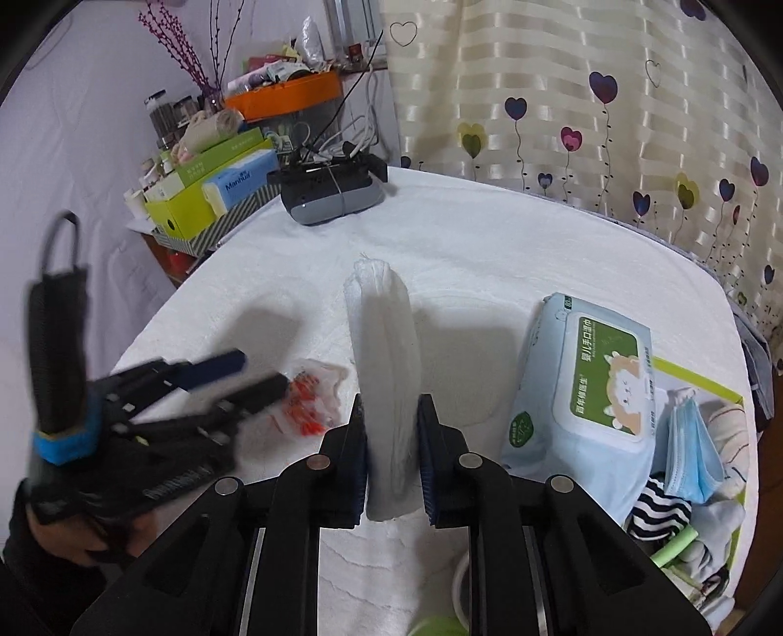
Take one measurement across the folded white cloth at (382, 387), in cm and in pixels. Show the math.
Actual span ≈ 2.2 cm
Edge pixels: (360, 390), (421, 384)
Span in pixels = √((421 − 360)² + (390 − 384)²) = 61 px
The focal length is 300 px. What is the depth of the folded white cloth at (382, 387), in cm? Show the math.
Depth = focal length × actual span ÷ span in pixels = 300 × 2.2 ÷ 61 = 10.8 cm
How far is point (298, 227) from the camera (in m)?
0.390
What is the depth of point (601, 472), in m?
0.112
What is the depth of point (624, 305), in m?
0.244
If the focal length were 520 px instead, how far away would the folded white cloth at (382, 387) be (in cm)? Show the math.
Depth = focal length × actual span ÷ span in pixels = 520 × 2.2 ÷ 61 = 18.8 cm
